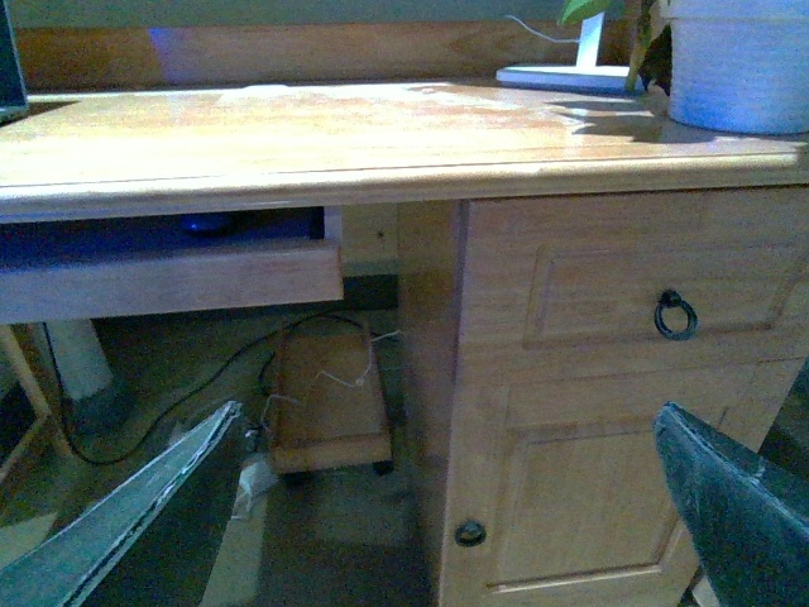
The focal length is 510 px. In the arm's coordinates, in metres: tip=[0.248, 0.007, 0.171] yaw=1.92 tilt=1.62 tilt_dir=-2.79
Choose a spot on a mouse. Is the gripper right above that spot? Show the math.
Mouse: pixel (209, 226)
Going straight down, the gripper lands at: (443, 539)
Error right in the image ≈ -0.164 m
Error up in the image ≈ 0.299 m
Image right, in the arm's axes = (cos(yaw), sin(yaw)) = (cos(1.92), sin(1.92)) = (-0.342, 0.940)
Image up, in the arm's axes = (-sin(yaw), cos(yaw)) = (-0.940, -0.342)
Move = error right × image right + error up × image up = -0.164 × (-0.342, 0.940) + 0.299 × (-0.940, -0.342) = (-0.225, -0.256) m
Target = tip + move = (0.248, 0.007) + (-0.225, -0.256) = (0.023, -0.249) m
Distance to move = √((-0.225)² + (-0.256)²) = 0.341 m
Lined up (within 0.02 m)? 0.341 ≥ 0.02, so no
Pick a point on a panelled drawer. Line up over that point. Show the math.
Panelled drawer: pixel (608, 290)
Going straight down, the gripper lands at: (443, 539)
Error right in the image ≈ 0.171 m
Error up in the image ≈ 0.334 m
Image right, in the arm's axes = (cos(yaw), sin(yaw)) = (cos(1.92), sin(1.92)) = (-0.342, 0.940)
Image up, in the arm's axes = (-sin(yaw), cos(yaw)) = (-0.940, -0.342)
Move = error right × image right + error up × image up = 0.171 × (-0.342, 0.940) + 0.334 × (-0.940, -0.342) = (-0.372, 0.047) m
Target = tip + move = (0.248, 0.007) + (-0.372, 0.047) = (-0.124, 0.054) m
Distance to move = √((-0.372)² + 0.047²) = 0.375 m
Lined up before moving (within 0.02 m)? 0.375 ≥ 0.02, so no
